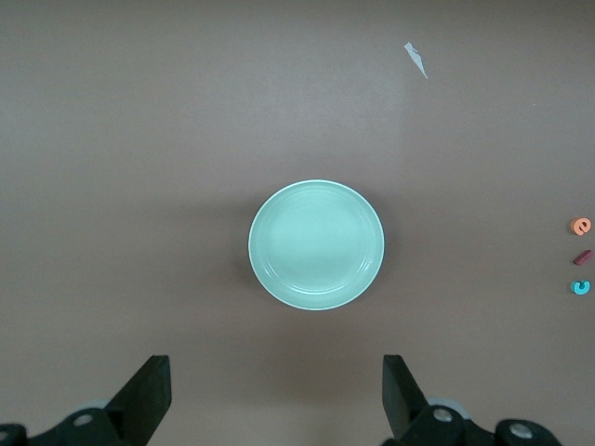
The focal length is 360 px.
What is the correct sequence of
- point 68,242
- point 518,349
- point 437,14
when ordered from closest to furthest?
point 437,14 < point 68,242 < point 518,349

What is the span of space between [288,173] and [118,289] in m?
0.326

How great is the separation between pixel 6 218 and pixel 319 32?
539 millimetres

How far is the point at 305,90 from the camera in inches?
19.89

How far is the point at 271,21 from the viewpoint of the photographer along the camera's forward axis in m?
0.486

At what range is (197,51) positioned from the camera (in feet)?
1.620

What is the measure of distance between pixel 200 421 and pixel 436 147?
593 millimetres

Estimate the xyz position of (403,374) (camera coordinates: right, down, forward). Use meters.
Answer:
(0.037, 0.053, 0.129)

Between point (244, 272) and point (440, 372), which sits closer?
point (244, 272)

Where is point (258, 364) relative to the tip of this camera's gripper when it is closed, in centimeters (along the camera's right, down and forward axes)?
(-5.8, 16.6, 43.1)

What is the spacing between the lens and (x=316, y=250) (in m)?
0.547

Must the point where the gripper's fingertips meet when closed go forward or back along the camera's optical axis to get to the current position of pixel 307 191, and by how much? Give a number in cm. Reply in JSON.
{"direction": "forward", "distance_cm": 35.9}

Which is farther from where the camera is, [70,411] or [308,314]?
[70,411]

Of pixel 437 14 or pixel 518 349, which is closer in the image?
pixel 437 14

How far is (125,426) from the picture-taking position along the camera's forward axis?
11.4 cm

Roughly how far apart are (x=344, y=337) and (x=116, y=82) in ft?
1.682

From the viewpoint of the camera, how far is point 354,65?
1.635ft

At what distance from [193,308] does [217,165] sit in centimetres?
23.1

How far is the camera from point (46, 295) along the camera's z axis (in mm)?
568

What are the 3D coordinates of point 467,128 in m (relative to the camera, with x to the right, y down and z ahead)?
(0.241, -0.142, 0.517)

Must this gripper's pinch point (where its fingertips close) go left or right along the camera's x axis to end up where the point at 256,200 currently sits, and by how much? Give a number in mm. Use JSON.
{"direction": "left", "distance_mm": 56}

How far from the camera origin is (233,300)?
22.50 inches

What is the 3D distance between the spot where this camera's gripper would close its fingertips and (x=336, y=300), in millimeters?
394

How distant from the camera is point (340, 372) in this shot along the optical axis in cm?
59.9

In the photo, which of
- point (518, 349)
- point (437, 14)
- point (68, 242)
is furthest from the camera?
point (518, 349)

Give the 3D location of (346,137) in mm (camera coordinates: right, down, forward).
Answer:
(66, -130, 519)

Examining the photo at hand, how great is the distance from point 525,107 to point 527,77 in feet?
0.131
